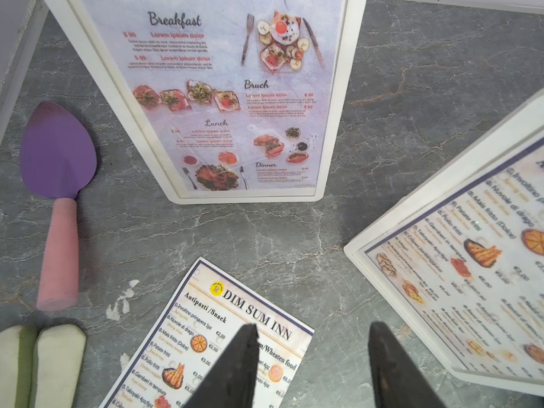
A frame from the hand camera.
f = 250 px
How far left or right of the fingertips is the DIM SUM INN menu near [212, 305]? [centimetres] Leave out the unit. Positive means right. -9.6
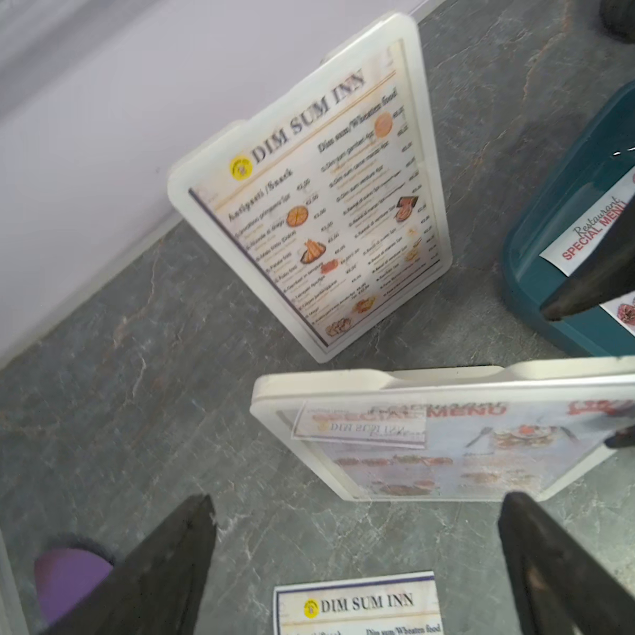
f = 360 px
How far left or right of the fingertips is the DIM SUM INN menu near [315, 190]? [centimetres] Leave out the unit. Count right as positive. -2.3
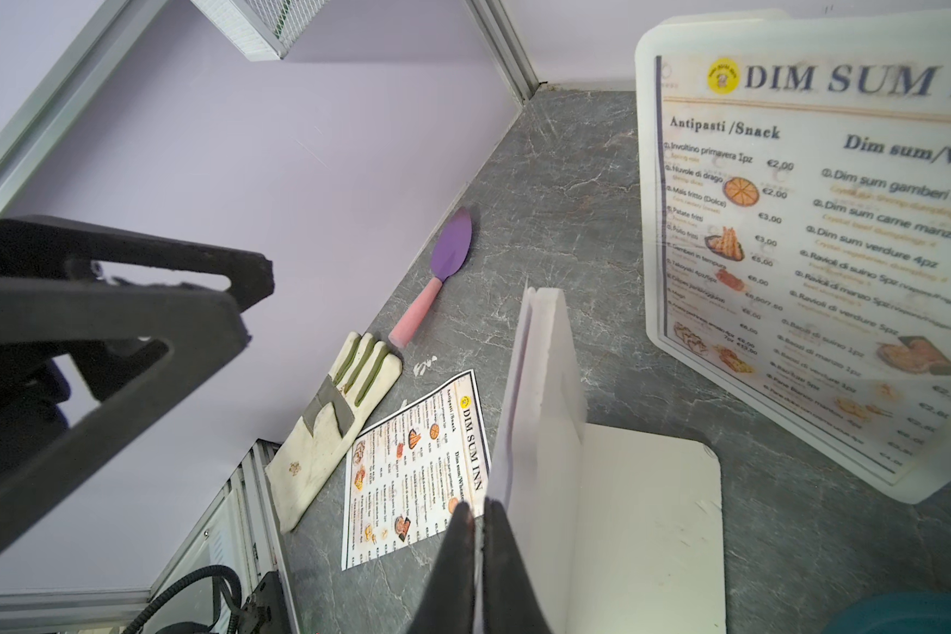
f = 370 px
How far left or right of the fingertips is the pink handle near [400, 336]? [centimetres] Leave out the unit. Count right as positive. -9.6
